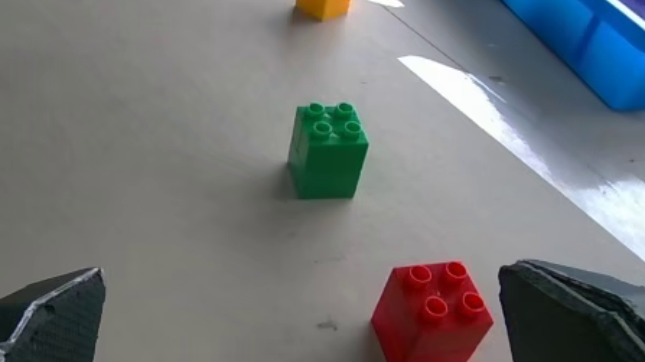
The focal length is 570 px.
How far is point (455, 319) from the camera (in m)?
0.21
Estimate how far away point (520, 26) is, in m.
0.46
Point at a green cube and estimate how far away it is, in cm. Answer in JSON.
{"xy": [329, 142], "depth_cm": 27.4}
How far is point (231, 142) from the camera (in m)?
0.32
